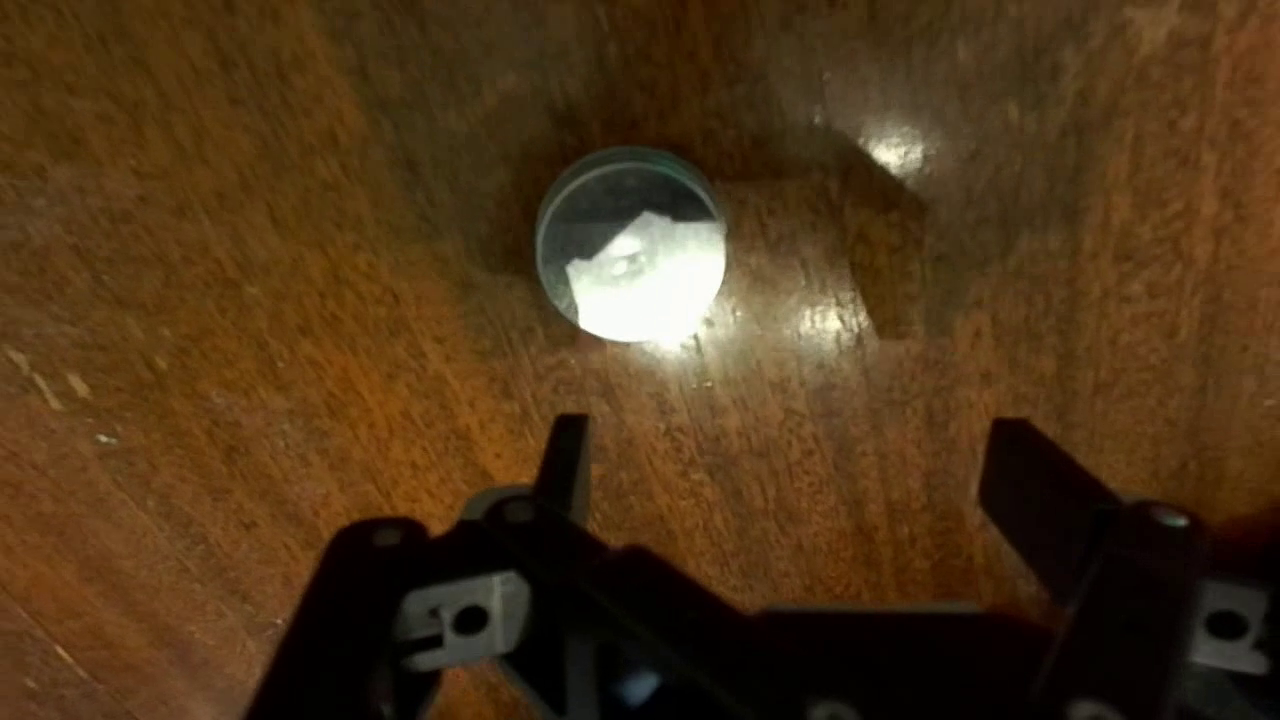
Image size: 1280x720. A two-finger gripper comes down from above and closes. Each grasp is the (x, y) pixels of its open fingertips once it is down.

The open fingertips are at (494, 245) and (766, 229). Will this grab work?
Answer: Yes

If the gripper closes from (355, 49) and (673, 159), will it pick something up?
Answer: No

